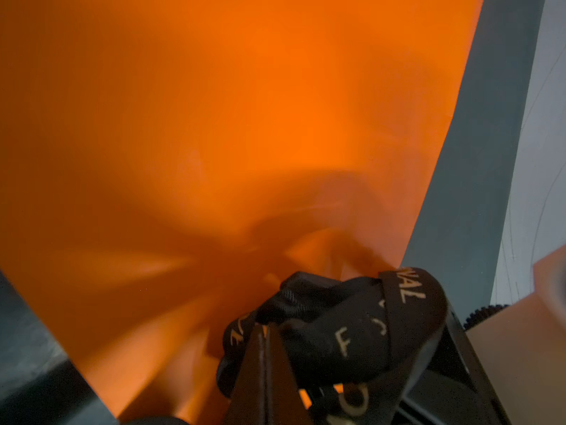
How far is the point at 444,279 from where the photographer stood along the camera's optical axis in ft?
1.181

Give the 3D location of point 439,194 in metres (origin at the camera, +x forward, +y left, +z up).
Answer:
(0.304, -0.188, 0.020)

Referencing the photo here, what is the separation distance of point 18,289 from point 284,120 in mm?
126

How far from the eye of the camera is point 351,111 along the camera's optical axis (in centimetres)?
12.8

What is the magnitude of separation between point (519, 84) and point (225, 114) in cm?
55.7

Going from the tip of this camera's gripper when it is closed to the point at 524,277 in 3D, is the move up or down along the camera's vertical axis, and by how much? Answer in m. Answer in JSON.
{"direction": "down", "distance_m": 0.075}

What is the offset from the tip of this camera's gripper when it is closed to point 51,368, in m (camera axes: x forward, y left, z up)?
(0.002, 0.092, -0.015)

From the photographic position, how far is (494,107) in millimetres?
368

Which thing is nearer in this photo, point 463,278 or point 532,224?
point 463,278

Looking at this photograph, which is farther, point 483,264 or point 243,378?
point 483,264

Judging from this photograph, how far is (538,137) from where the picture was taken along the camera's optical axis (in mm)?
494

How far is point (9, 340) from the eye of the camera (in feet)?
0.286

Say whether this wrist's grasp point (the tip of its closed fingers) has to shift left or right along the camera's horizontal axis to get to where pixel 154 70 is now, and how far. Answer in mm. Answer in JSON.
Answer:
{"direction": "left", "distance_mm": 38}

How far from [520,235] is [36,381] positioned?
732mm

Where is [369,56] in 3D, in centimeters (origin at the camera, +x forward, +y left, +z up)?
(12.6, -4.4, 7.6)

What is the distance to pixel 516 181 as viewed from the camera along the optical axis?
1.709 ft

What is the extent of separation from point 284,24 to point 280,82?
0.070ft

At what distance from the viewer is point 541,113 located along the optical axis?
48.6cm

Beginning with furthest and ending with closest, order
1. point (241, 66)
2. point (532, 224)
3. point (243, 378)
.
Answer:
1. point (532, 224)
2. point (241, 66)
3. point (243, 378)

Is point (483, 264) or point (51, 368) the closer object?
point (51, 368)

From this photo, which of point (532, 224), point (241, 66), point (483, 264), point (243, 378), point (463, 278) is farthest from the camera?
point (532, 224)

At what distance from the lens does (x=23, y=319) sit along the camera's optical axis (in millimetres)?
89

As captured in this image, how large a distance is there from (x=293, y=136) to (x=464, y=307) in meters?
0.485

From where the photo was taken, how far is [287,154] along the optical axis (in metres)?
0.113

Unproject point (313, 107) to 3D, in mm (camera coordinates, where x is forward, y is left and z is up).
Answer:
(114, -14, 47)

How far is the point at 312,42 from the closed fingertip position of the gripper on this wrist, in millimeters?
123

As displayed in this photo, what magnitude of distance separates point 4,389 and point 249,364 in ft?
0.349
